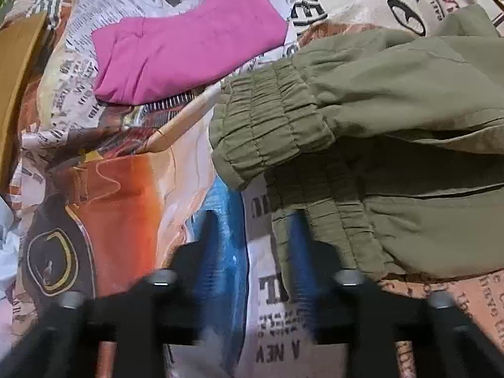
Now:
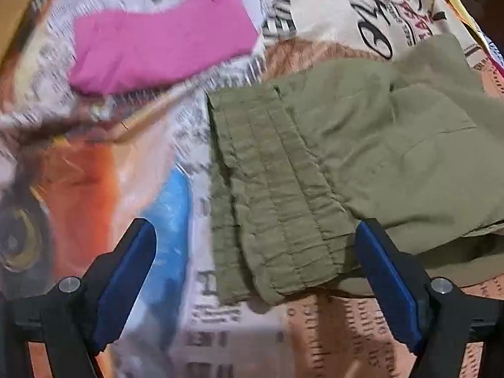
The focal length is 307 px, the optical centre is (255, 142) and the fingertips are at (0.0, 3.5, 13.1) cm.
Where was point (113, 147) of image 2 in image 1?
[149, 156]
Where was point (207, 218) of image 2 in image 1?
[264, 218]
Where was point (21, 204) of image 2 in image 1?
[55, 225]
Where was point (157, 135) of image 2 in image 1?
[195, 139]
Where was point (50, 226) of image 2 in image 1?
[88, 245]
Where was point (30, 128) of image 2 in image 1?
[57, 143]
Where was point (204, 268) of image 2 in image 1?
[266, 274]
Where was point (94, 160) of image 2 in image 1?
[130, 171]
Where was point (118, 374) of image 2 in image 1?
out of view
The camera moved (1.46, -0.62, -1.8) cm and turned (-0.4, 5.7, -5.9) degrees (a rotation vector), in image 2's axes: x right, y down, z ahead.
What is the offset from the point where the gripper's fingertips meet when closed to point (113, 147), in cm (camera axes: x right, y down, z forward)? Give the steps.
In image 1: (149, 156)
Lens distortion: too large to triangulate
Depth by eye: about 30.0 cm
Right of the camera: about -15.0 cm
Down from the camera: about 0.5 cm
Offset = (right, down, depth) - fingertips = (-15.0, 0.5, 30.0) - (0.0, 3.5, 13.1) = (-15.0, -3.0, 16.9) cm
Between the fingers? no
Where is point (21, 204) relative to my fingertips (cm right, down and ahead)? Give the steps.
In image 1: (55, 225)
Lens distortion: too large to triangulate
Depth by eye: about 24.2 cm
Right of the camera: about -24.0 cm
Down from the camera: about 6.3 cm
Offset = (right, down, depth) - fingertips = (-24.0, 6.3, 24.2) - (0.0, 3.5, 13.1) = (-24.0, 2.8, 11.1) cm
Between the fingers? no
